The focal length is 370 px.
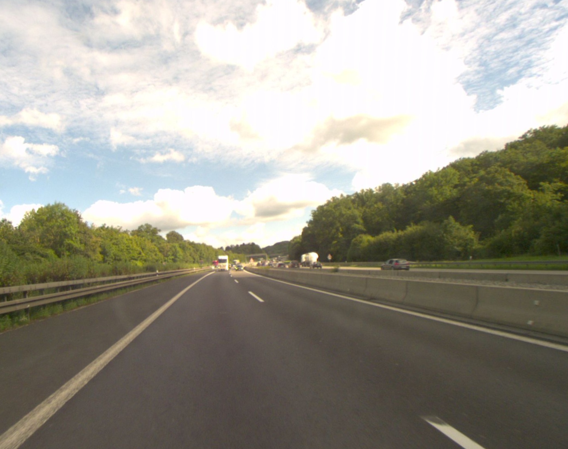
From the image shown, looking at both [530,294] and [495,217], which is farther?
[495,217]

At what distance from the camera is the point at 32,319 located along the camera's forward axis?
11.3 meters

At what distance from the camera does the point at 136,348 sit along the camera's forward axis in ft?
23.1

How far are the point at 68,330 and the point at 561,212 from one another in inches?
2489

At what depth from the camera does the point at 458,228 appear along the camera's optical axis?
6883 cm

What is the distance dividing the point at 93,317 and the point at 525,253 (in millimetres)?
58974

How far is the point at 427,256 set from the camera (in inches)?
2922

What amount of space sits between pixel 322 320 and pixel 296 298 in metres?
6.49

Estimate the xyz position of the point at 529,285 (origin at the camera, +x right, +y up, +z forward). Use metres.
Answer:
(6.93, -1.91, 12.45)

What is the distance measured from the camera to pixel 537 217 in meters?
65.7

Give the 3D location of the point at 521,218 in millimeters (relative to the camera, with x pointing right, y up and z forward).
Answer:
(33020, 214, 62536)

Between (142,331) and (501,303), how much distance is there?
8.70m

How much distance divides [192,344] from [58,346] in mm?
2993

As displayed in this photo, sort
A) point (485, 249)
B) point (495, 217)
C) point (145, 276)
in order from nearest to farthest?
point (145, 276) → point (485, 249) → point (495, 217)

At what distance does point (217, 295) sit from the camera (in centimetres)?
1955

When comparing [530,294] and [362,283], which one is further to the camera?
[362,283]

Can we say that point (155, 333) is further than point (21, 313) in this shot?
No

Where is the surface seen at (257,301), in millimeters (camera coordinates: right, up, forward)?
(-1319, -3420, 16213)

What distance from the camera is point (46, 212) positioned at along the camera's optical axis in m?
56.0

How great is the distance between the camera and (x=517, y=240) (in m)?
57.4

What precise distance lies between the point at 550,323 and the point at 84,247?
63.1 m

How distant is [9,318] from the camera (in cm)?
1010

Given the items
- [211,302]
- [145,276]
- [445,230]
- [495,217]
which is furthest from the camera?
[495,217]
